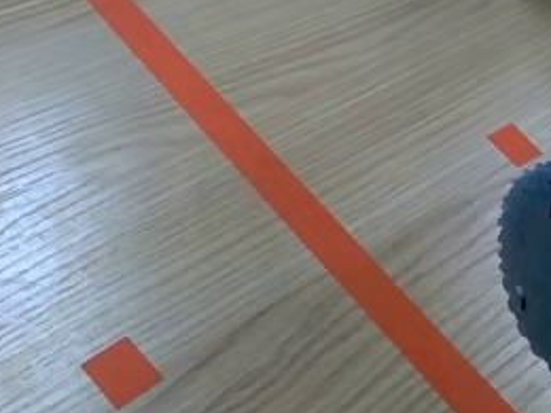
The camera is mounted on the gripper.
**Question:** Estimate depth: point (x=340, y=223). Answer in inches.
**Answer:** Around 13.4 in.

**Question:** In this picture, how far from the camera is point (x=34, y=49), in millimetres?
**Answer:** Around 350 mm.

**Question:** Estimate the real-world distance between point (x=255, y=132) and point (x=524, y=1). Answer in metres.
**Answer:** Around 0.195 m.

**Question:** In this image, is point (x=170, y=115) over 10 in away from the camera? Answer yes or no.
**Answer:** Yes.

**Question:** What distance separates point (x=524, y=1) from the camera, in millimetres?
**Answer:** Around 468 mm.

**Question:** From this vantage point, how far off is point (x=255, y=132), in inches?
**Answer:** Around 14.1 in.

